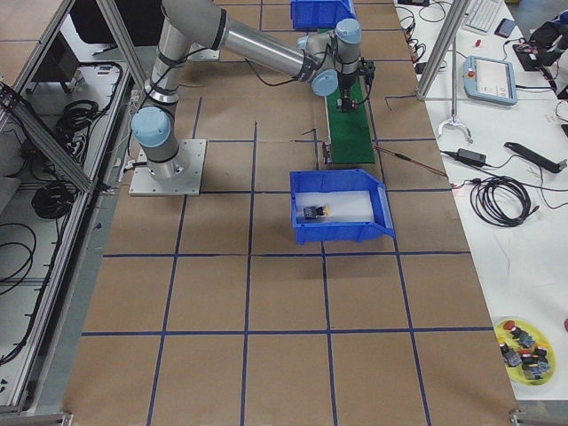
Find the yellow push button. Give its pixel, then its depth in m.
(310, 212), 1.073 m
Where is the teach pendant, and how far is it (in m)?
(485, 79), 1.527 m
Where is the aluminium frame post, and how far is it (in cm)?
(455, 17), 109.7 cm
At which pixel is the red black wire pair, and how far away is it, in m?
(395, 153), 1.260 m
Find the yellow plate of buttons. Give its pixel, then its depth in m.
(528, 349), 0.959 m
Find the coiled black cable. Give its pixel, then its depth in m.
(503, 201), 1.238 m
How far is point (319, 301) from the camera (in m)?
0.985
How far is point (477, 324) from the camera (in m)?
0.947
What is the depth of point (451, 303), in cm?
97.8
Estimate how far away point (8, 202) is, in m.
1.896
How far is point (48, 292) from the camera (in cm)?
167.0
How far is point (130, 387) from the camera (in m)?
0.877
